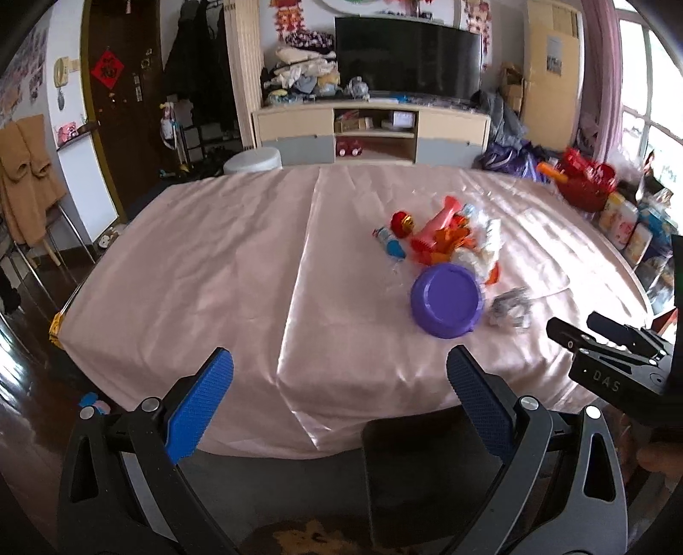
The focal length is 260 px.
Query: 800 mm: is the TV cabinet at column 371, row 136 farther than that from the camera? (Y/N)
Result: Y
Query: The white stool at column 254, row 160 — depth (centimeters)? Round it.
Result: approximately 119 cm
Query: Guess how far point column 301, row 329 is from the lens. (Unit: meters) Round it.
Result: approximately 0.24 m
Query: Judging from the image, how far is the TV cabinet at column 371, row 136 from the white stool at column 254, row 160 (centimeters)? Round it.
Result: approximately 80 cm
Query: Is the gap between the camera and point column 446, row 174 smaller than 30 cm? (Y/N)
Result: N
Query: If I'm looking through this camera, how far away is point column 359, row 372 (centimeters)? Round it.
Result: approximately 21 cm
